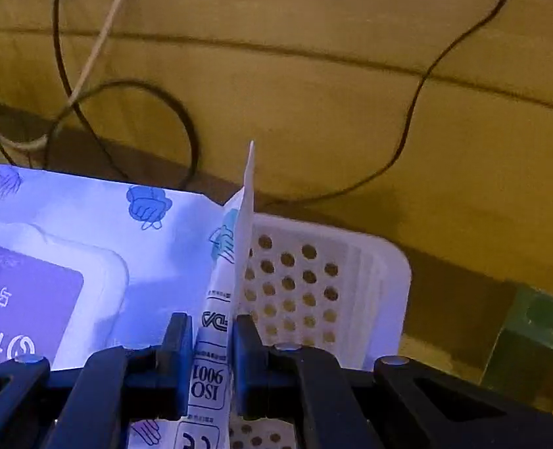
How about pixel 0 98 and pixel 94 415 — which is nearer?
pixel 94 415

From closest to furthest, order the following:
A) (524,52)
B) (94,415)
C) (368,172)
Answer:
(94,415) < (524,52) < (368,172)

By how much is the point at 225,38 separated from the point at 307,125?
8.7 centimetres

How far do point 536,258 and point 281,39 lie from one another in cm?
21.3

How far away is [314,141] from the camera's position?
13.16 inches

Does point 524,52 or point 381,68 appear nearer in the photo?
point 524,52

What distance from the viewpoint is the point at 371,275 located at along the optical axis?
22.2 cm

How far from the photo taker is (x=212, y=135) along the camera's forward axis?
0.396 metres

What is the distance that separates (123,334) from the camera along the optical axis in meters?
0.165

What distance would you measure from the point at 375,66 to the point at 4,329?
0.240m

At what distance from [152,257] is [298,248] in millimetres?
83

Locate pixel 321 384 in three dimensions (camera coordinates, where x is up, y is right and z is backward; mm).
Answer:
(-27, 8, -81)

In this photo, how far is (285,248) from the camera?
24.5cm

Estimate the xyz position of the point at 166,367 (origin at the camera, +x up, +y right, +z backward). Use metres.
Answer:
(-0.029, -0.021, -0.093)

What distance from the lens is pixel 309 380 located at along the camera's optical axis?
0.273 ft

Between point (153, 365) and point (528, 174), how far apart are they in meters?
0.235

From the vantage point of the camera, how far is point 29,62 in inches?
20.63

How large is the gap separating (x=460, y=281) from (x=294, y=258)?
139 mm

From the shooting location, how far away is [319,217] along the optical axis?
0.368 meters

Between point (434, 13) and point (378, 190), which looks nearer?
point (434, 13)

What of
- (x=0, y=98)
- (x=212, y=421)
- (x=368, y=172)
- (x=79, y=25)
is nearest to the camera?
(x=212, y=421)

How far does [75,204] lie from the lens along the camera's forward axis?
0.201 meters

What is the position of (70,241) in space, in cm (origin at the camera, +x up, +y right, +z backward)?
(-0.7, -8.4, -19.0)
